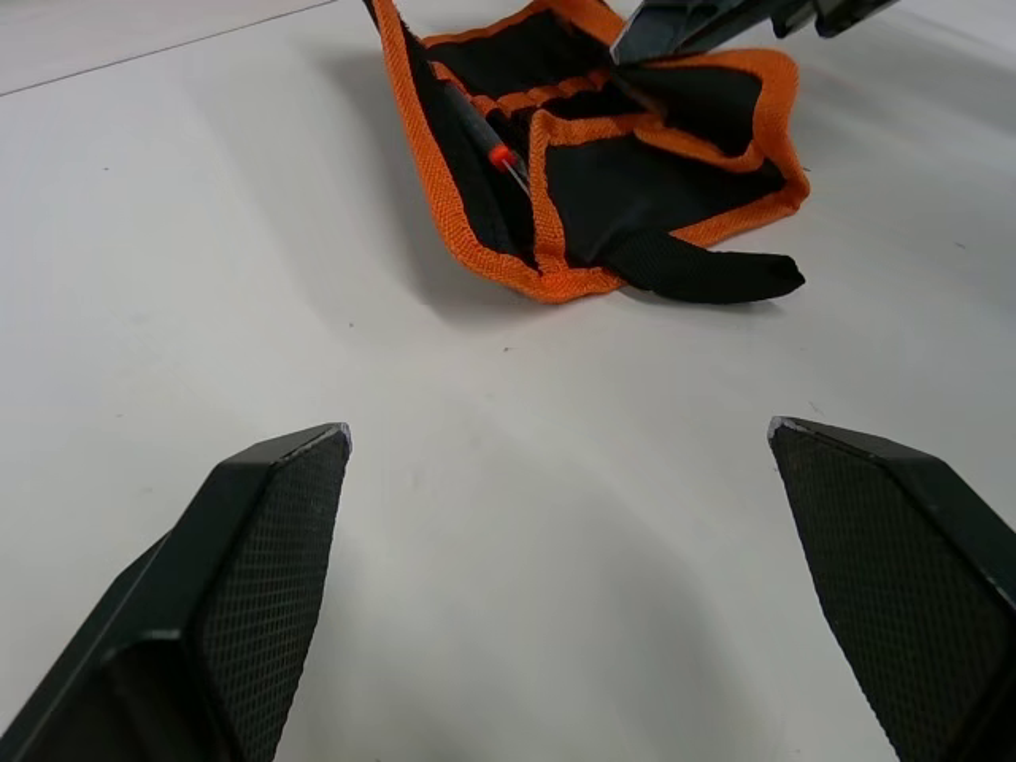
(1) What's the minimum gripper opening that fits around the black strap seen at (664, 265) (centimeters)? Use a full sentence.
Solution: The black strap seen at (664, 265) is approximately 1.6 cm in width.
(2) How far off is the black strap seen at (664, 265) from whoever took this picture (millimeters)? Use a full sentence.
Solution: From the viewpoint of this photo, the black strap seen at (664, 265) is 192 mm away.
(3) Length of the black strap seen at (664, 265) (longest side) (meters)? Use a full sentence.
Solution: At its longest, the black strap seen at (664, 265) measures roughly 0.059 m.
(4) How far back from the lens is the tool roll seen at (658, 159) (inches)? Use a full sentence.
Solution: The z-distance from the camera to the tool roll seen at (658, 159) is 8.8 in.
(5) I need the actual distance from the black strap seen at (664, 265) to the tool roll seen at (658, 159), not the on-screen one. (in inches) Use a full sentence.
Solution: The direct distance between the black strap seen at (664, 265) and the tool roll seen at (658, 159) works out to 2.1 in.
